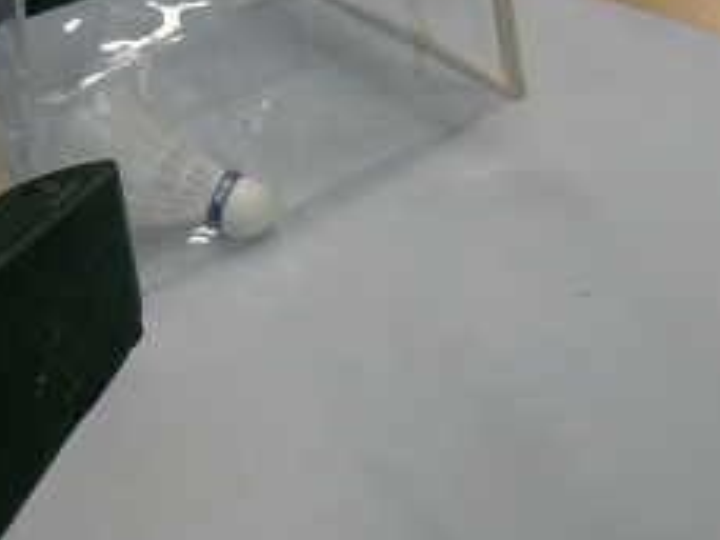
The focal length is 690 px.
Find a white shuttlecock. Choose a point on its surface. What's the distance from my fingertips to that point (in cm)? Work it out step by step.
Where the fingertips would meet: pixel (479, 235), depth ≈ 11.2 cm
White shuttlecock: pixel (181, 187), depth ≈ 27.1 cm
Forward = object depth - fingertip depth = 27.1 - 11.2 = 15.9 cm
Right of the fingertips ≈ -10.5 cm
Down from the fingertips ≈ -0.9 cm
Straight-line distance = √(forward² + right² + down²) = √(15.9² + (-10.5)² + (-0.9)²) = 19.1 cm
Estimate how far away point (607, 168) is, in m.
0.307
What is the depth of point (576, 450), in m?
0.210
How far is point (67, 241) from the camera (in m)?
0.074
